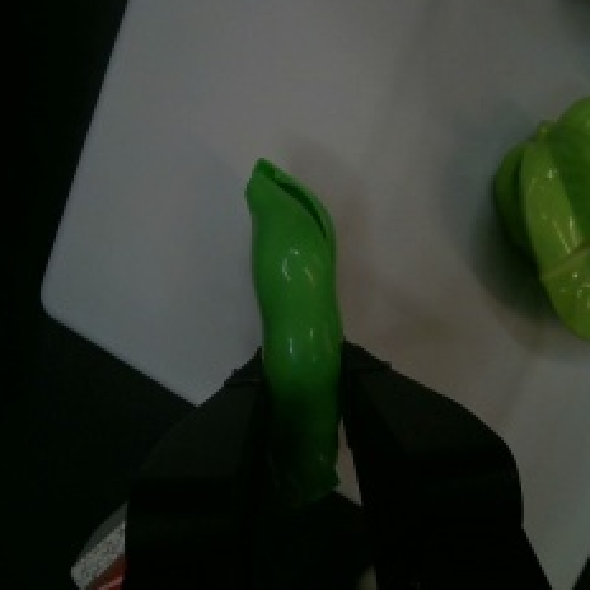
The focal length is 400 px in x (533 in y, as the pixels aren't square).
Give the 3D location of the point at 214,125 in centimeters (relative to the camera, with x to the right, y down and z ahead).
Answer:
(-3.1, -4.9, 15.5)

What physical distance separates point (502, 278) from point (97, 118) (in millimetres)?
170

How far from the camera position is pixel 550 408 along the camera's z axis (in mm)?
174

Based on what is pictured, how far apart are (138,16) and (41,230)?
7.6cm

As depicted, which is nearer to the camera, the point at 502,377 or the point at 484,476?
the point at 484,476

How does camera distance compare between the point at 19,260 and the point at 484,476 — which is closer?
the point at 484,476

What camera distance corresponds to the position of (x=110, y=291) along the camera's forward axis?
165 mm

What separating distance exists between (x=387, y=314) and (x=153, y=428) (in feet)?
0.36

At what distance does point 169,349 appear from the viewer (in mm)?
170

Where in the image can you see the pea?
(296,273)

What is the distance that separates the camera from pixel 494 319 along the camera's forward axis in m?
0.17

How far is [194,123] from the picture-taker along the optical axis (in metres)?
0.15

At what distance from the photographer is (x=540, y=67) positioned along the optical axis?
0.492 ft

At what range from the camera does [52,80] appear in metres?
0.15

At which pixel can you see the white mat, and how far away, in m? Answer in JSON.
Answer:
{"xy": [400, 125], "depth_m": 0.154}

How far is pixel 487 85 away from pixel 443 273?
0.184 ft

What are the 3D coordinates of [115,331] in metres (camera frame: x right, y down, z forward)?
(-0.076, 0.012, 0.168)

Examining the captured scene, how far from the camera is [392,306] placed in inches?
6.56
